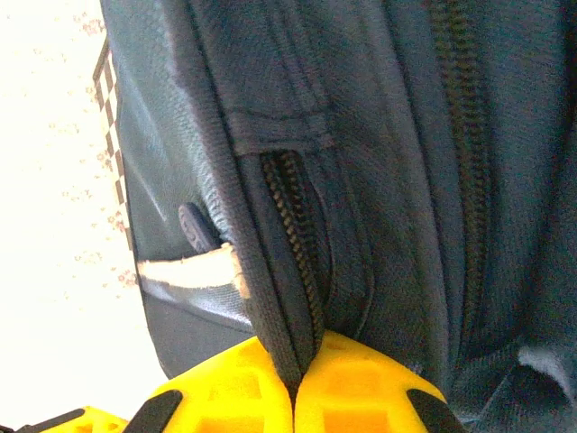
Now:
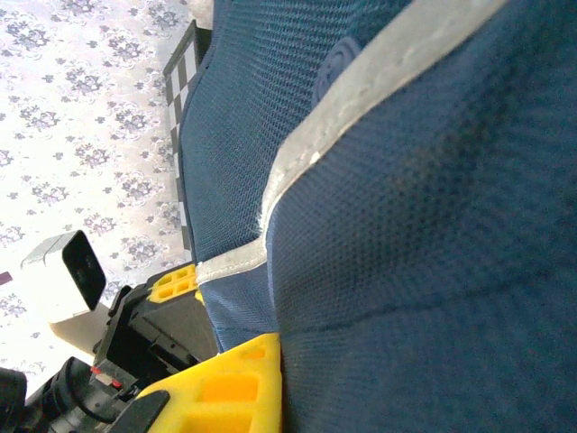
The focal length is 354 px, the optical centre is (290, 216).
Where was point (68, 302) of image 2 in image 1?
out of view
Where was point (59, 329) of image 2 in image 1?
out of view
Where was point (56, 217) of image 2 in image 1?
out of view
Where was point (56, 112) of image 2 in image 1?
out of view
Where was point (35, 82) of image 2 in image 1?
out of view
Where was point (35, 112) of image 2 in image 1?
out of view
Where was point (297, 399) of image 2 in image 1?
on the gripper
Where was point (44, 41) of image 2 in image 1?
out of view
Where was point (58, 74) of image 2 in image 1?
out of view
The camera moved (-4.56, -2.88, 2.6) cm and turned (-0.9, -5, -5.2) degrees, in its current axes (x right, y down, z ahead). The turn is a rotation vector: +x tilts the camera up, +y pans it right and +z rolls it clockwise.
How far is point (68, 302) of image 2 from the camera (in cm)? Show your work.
Match in image 1: out of view, so can't triangulate
Depth ≈ 18.9 cm
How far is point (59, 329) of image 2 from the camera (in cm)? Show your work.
Match in image 1: out of view, so can't triangulate
Depth ≈ 18.8 cm
